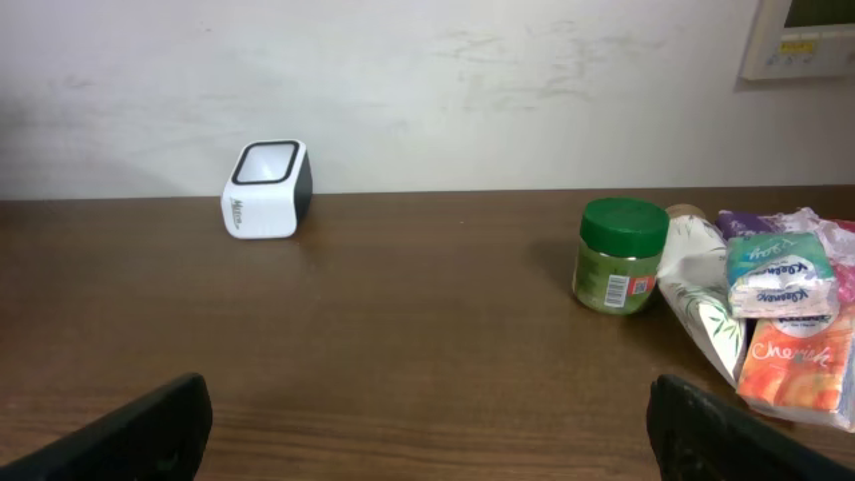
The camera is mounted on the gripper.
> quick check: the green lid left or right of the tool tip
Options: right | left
right
